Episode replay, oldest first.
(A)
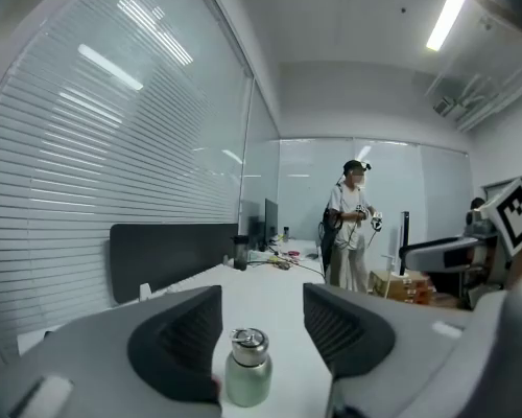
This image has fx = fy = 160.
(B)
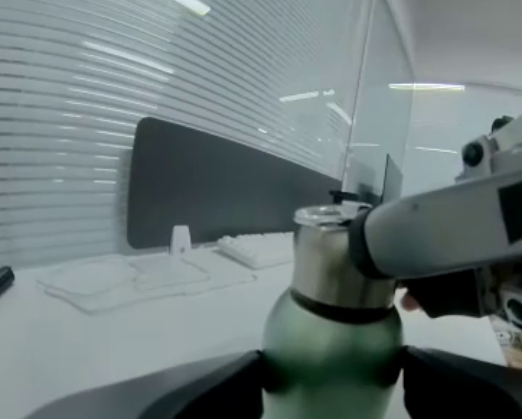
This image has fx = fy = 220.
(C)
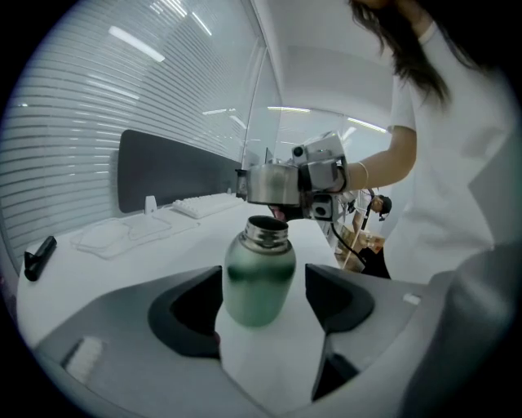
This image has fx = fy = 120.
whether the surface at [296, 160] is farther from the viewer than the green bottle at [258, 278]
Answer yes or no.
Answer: yes
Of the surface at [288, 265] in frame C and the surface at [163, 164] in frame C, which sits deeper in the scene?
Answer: surface at [163, 164] in frame C
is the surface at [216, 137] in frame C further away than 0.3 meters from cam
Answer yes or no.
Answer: yes
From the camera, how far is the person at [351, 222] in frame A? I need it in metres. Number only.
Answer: 1.46
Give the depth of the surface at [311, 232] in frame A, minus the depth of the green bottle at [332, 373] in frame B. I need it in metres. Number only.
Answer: 2.10
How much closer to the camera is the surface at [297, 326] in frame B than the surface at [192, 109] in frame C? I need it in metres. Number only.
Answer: 0.35
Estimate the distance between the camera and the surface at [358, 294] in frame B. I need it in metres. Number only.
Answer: 0.06
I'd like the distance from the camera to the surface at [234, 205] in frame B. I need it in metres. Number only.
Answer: 0.55
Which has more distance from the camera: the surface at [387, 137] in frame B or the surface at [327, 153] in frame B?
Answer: surface at [387, 137] in frame B
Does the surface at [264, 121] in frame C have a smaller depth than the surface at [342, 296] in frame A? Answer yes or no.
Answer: no
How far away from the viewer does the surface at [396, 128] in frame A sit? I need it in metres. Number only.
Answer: 1.81
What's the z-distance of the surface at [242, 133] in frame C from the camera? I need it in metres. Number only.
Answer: 0.89
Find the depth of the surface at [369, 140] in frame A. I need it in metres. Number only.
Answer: 1.99
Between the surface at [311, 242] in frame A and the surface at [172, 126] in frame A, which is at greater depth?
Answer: surface at [311, 242] in frame A
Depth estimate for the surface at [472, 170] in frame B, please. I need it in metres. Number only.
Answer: 0.11
